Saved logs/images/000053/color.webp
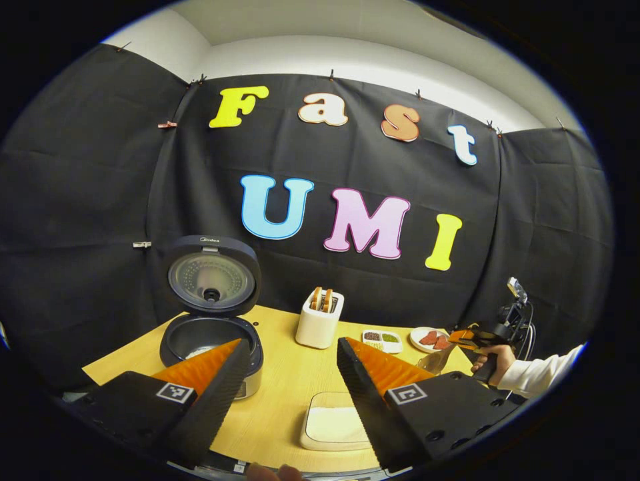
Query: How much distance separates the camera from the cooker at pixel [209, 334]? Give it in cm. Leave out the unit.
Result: 45.3
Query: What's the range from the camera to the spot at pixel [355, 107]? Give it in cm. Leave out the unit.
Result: 88.3
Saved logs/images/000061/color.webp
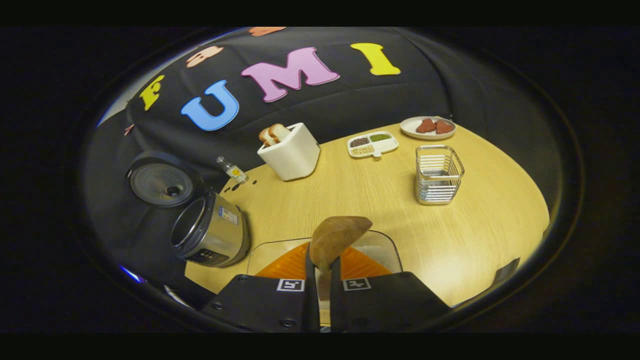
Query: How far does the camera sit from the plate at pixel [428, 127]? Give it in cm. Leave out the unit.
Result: 35.7
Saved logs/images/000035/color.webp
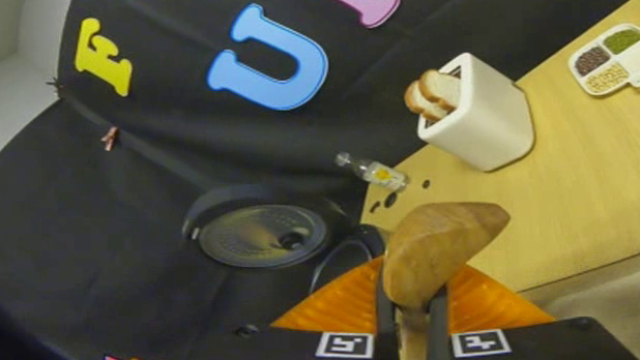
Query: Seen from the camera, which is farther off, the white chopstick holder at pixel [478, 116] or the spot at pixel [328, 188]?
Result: spot at pixel [328, 188]
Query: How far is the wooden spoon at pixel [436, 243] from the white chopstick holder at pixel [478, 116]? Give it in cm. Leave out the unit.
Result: 36.1
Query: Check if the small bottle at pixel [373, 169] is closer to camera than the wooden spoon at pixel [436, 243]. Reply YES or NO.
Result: NO.
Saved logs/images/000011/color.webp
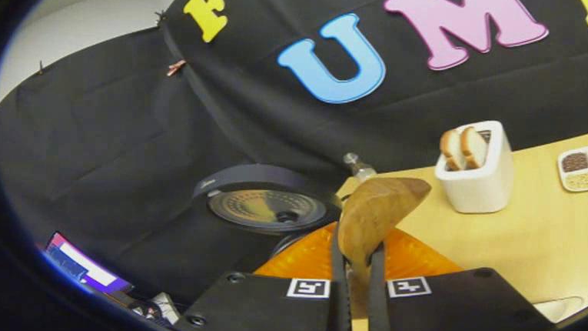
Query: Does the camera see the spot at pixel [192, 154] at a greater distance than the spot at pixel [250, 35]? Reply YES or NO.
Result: YES.
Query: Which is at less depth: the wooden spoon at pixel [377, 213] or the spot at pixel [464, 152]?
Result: wooden spoon at pixel [377, 213]
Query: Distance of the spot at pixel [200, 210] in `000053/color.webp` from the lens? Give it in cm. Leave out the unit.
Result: 92.4
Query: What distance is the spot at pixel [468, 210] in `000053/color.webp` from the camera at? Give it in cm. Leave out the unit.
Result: 90.5
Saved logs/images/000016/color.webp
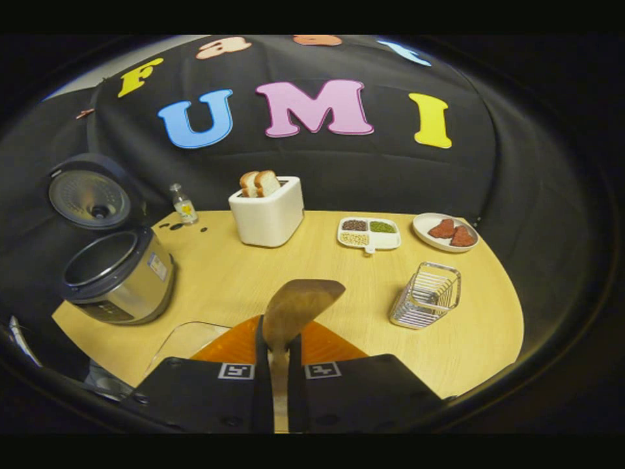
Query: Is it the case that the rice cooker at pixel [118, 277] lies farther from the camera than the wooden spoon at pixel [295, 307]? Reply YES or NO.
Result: YES.
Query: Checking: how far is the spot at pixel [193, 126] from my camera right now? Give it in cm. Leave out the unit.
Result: 51.0
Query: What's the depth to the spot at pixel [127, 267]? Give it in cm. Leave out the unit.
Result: 18.8
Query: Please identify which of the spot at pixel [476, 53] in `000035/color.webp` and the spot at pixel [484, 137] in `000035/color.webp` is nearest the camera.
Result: spot at pixel [484, 137] in `000035/color.webp`
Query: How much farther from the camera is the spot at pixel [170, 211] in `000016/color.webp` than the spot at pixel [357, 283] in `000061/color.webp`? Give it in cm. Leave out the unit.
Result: 72.8
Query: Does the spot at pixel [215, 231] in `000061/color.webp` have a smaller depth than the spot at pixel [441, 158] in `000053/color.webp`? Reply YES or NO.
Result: YES.
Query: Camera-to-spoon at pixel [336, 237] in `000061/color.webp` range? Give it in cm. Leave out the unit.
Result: 10.3
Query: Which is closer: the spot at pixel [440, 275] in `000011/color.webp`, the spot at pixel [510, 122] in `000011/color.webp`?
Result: spot at pixel [440, 275] in `000011/color.webp`
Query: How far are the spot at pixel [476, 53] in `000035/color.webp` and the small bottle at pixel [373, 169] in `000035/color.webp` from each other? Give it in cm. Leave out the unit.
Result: 39.0
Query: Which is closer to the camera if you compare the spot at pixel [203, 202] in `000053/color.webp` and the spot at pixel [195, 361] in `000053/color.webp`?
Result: spot at pixel [195, 361] in `000053/color.webp`
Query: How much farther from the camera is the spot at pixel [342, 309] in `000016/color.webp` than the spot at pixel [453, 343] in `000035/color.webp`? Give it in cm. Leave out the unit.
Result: 23.1
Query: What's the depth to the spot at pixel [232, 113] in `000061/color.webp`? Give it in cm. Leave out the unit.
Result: 51.2
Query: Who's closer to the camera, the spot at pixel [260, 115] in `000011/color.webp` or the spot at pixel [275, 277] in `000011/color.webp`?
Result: spot at pixel [275, 277] in `000011/color.webp`
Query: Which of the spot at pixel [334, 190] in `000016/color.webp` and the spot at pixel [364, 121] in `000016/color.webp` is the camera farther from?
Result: spot at pixel [334, 190] in `000016/color.webp`
